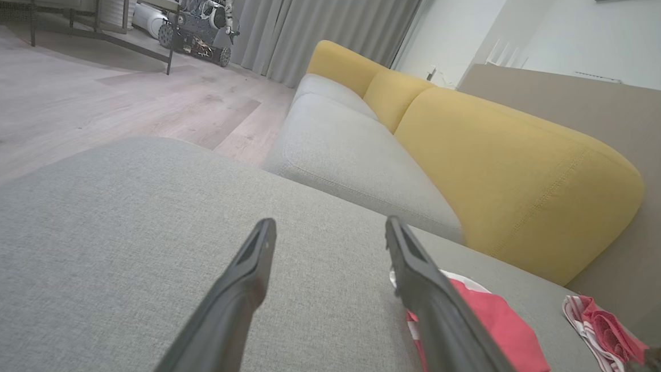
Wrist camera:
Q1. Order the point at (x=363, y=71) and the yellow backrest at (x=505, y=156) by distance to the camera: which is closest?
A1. The yellow backrest at (x=505, y=156) is closest.

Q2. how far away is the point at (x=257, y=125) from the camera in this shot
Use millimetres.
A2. Depth: 1836mm.

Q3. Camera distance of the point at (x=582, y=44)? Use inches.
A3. Depth: 54.2in.

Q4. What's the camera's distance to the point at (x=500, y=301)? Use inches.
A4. Its depth is about 12.0in.

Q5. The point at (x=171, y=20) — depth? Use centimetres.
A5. Somewhere near 264.9cm.

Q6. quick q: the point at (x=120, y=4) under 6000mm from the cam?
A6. yes

